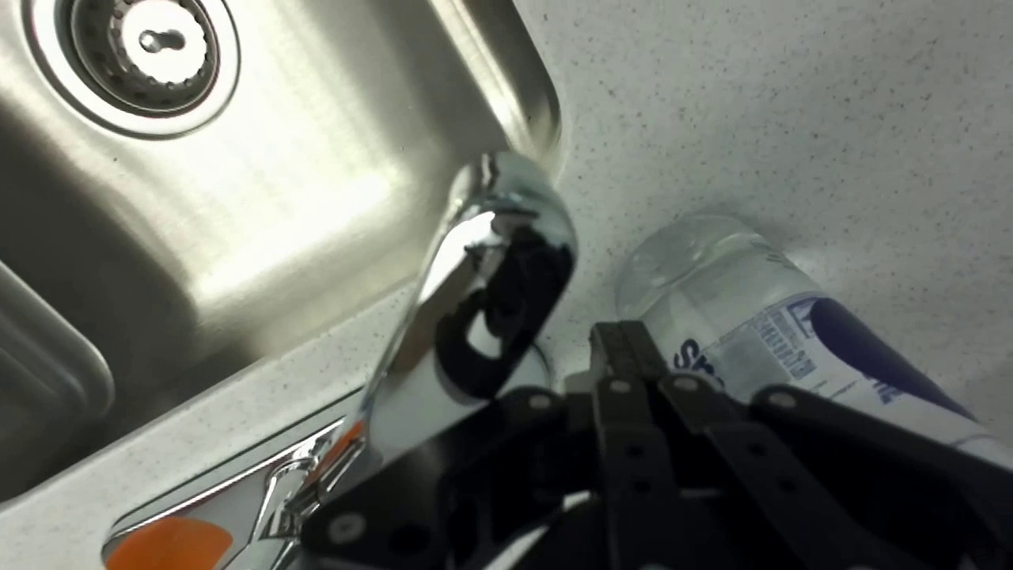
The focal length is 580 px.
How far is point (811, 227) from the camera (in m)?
0.271
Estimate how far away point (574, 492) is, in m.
0.129
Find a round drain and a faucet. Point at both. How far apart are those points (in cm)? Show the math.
Round drain: at (138, 58), depth ~ 36.5 cm
Faucet: at (501, 260), depth ~ 10.3 cm
Difference in the image plane ~ 27.0 cm
Depth difference = 36.5 - 10.3 = 26.2 cm
Total distance = sqrt(difference in the image plane**2 + depth difference**2) = sqrt(27.0**2 + 26.2**2) = 37.6 cm
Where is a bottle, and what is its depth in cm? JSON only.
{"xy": [747, 325], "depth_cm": 19.2}
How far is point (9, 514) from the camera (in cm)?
29.7
